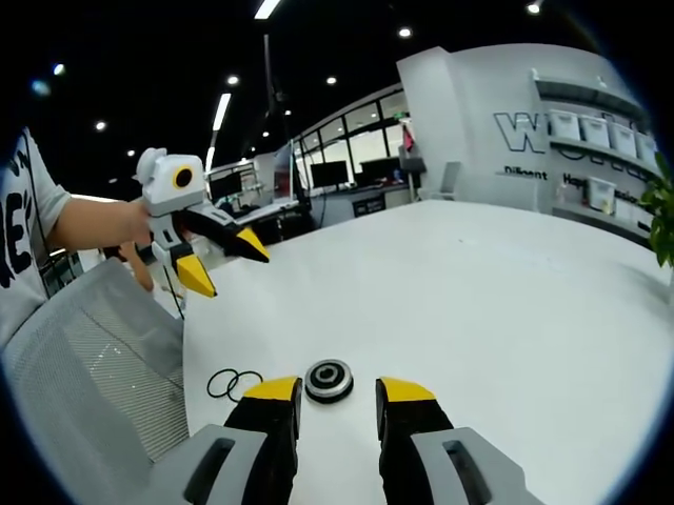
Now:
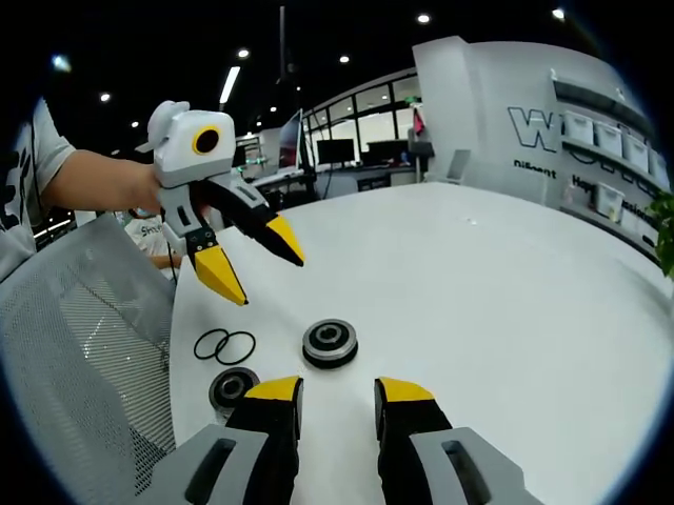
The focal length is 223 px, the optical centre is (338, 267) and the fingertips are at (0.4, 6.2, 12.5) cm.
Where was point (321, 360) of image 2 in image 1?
[321, 397]
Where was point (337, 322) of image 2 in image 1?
[334, 362]
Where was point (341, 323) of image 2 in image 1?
[338, 363]
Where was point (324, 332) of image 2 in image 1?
[323, 373]
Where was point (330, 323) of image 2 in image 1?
[328, 363]
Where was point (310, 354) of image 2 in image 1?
[311, 391]
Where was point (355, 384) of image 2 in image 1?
[352, 416]
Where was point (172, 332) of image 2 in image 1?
[184, 367]
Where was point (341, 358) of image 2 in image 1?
[339, 394]
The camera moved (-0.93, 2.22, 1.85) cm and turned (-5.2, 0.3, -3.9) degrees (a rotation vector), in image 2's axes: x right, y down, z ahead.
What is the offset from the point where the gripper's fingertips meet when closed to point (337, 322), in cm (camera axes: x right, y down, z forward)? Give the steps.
Match in image 1: (334, 362)
Lens distortion: too large to triangulate
Estimated depth ≈ 17.8 cm
Right of the camera = (x - centre x) · depth / focal length = (337 - 338) · 17.8 / 223 = -0.1 cm
Down from the camera = (y - centre y) · depth / focal length = (322 - 267) · 17.8 / 223 = 4.4 cm
From the fingertips = (right, down, depth) - fingertips = (-0.1, 4.4, 17.8) - (0.4, 6.2, 12.5) = (-0.5, -1.8, 5.3) cm
Between the fingers? no
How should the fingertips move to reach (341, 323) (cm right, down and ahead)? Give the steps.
Match in image 1: (338, 363)
Lens distortion: too large to triangulate
Estimated depth ≈ 17.7 cm
Right of the camera = (x - centre x) · depth / focal length = (341 - 338) · 17.7 / 223 = 0.2 cm
Down from the camera = (y - centre y) · depth / focal length = (323 - 267) · 17.7 / 223 = 4.4 cm
From the fingertips = (right, down, depth) - fingertips = (0.2, 4.4, 17.7) - (0.4, 6.2, 12.5) = (-0.2, -1.8, 5.2) cm
Between the fingers? no
